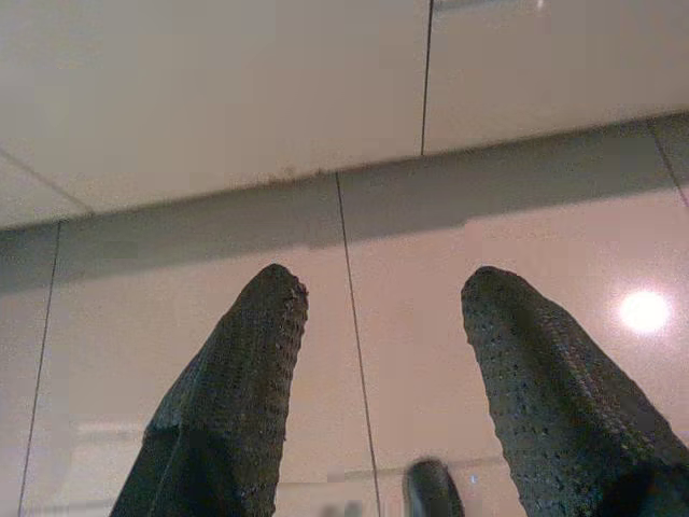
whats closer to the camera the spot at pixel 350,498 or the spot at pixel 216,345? the spot at pixel 216,345
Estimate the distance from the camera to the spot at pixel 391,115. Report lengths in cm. 61.5 centimetres
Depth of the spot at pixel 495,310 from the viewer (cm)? 8.6 centimetres
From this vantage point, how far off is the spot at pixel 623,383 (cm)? 6.4 centimetres
